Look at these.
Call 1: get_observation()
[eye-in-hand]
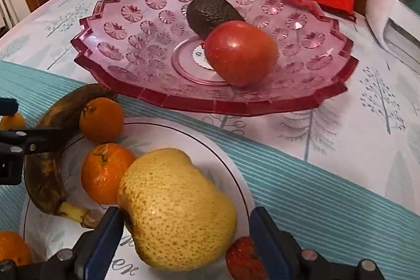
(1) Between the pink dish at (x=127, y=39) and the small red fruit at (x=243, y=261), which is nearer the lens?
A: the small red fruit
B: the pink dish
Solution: A
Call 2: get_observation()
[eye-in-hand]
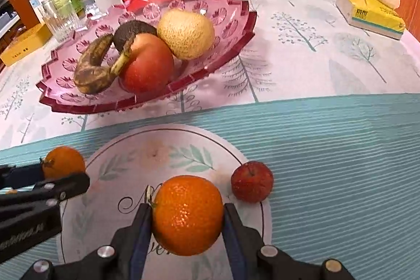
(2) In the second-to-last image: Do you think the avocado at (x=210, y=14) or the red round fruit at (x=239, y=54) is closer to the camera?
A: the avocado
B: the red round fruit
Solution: B
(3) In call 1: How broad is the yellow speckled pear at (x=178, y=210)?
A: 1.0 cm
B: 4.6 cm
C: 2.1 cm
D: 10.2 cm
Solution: B
